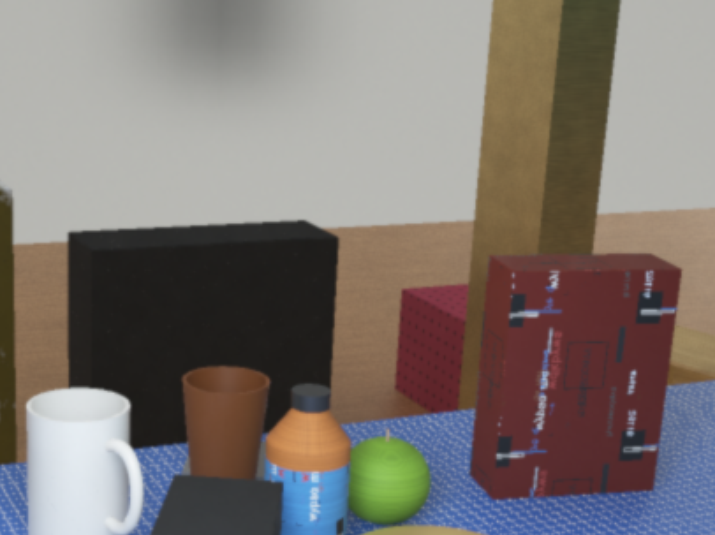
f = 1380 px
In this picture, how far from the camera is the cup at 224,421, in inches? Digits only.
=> 43.6
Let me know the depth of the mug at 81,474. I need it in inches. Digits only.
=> 40.3
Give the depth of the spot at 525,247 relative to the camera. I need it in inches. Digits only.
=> 102.9
